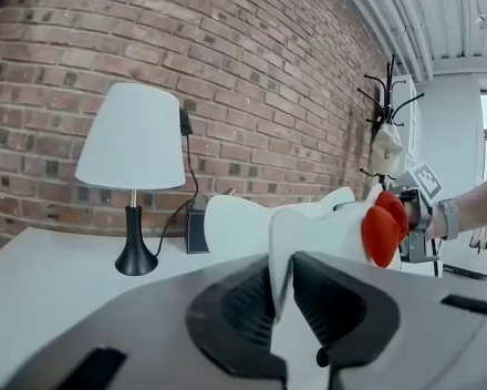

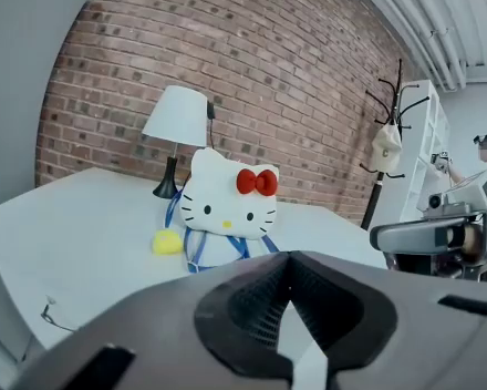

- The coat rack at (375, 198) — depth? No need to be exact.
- Close to 78 cm.
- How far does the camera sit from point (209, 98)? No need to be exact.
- Roughly 67 cm.
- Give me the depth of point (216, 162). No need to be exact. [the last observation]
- Roughly 38 cm from the viewpoint.
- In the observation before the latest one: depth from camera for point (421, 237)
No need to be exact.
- The depth is 16 cm.
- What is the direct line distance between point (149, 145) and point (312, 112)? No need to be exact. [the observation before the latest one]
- About 73 cm, straight-line.
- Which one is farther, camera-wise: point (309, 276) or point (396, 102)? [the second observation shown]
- It's point (396, 102).
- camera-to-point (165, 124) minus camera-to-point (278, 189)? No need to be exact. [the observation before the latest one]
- Looks like -43 cm.
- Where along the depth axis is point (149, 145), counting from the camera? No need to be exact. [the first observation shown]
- Roughly 27 cm.
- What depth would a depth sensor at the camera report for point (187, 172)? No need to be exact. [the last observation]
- Looks like 76 cm.
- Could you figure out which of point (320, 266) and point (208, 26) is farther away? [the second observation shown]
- Point (208, 26) is more distant.
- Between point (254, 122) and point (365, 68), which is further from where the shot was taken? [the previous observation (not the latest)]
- Point (365, 68) is the more distant one.
